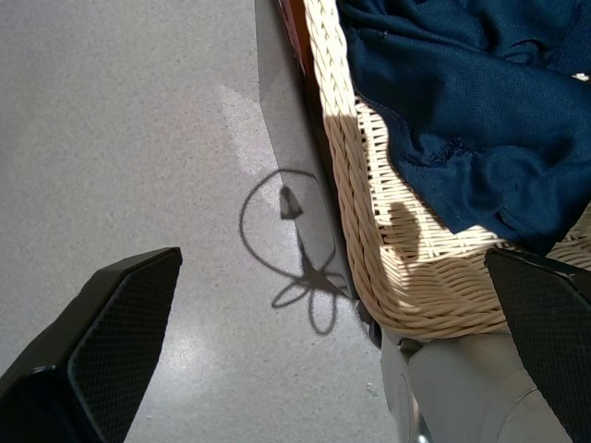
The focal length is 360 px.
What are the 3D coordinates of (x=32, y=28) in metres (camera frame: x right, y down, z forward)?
(-0.433, -0.329, 0.600)

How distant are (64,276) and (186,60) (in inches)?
16.35

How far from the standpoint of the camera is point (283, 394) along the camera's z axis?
60.2cm

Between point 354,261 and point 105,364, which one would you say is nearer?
point 105,364

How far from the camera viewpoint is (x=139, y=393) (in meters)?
0.085

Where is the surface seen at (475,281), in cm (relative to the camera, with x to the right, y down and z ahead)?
(10.9, 3.4, 21.5)

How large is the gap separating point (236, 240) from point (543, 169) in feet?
1.469

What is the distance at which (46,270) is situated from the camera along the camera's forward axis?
61.6cm

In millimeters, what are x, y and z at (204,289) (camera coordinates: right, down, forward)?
(-145, 107, 600)

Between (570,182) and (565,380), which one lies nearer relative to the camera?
(565,380)

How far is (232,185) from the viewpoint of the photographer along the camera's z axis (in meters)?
0.586

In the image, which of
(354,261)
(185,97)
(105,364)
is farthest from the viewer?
(185,97)

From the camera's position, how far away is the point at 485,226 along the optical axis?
0.771 ft

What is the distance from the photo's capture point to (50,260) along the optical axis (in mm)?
615

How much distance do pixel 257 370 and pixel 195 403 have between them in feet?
0.404

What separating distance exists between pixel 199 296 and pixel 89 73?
0.412 metres

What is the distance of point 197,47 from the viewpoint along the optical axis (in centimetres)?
57.4

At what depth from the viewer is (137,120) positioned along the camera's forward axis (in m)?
0.591

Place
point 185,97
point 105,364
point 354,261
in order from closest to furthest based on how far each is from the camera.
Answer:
point 105,364
point 354,261
point 185,97

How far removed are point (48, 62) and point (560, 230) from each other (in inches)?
29.21

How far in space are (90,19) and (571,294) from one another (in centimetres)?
73.4

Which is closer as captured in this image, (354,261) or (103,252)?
(354,261)

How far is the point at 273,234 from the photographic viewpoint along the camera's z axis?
58.7 cm
